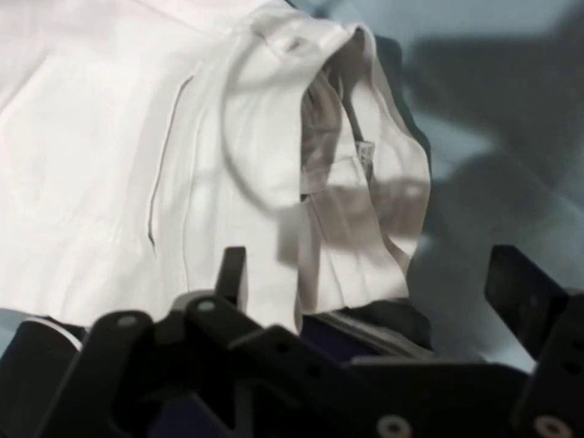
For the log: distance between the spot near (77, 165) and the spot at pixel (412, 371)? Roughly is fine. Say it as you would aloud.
Three hundred four millimetres
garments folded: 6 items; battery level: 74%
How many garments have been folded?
6 items have been folded.
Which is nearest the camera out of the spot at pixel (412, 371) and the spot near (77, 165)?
The spot at pixel (412, 371)
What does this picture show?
It shows a white garment lying on a blue-grey surface, seen from above with black gripper parts in the foreground.
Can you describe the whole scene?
A piece of white clothing with visible seams lies crumpled on a blue-grey surface, with its opening partly folded open. Black gripper parts with screws fill the bottom of the view, and some dark material shows beneath the clothing. Shadows fall across the cloth and the surface on the right.
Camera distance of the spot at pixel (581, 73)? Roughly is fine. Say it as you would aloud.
Two hundred ninety millimetres
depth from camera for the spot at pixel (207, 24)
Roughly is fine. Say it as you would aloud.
Three hundred twenty-one millimetres
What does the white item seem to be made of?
It seems to be made of woven fabric.
